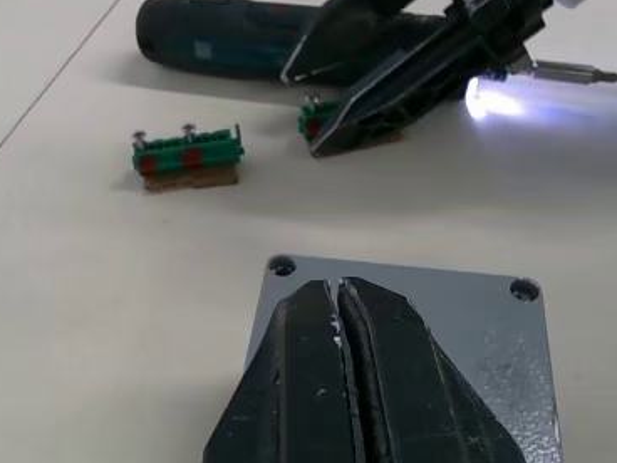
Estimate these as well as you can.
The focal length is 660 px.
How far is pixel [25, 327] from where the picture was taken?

25.0 cm

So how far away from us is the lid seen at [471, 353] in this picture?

16.1 cm

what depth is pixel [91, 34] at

39.1 cm

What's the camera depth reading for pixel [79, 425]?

22.2 cm

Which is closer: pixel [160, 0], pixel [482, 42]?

Pixel [482, 42]

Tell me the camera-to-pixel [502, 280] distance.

17.8 cm

